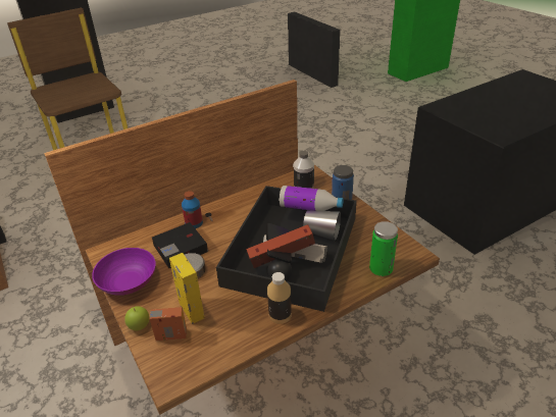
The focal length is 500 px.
Q: Depth ordering question: the point at (213, 206) in front of the jar located at (384, 248) relative to the camera? Return a boolean.
A: False
Q: Depth ordering question: the ball located at (280, 267) in front of the point at (43, 304) relative to the camera? Return a boolean.
A: True
Q: Camera distance of the box located at (180, 243)? (Unit: cm)
A: 147 centimetres.
Q: How far back from the lens is the point at (313, 184)? (Unit: cm)
A: 172 centimetres.
Q: How far away from the viewer does the point at (107, 265) sit? (Unit: cm)
A: 142 centimetres.
Q: Taking 320 centimetres as the threshold, is the point at (300, 251) beyond it from the camera? Return a boolean.
A: False
Q: What distance is the point at (301, 268) from the camera at? (Unit: cm)
A: 142 centimetres.
Q: Find the depth of the point at (384, 259). (Unit: cm)
A: 134 centimetres.
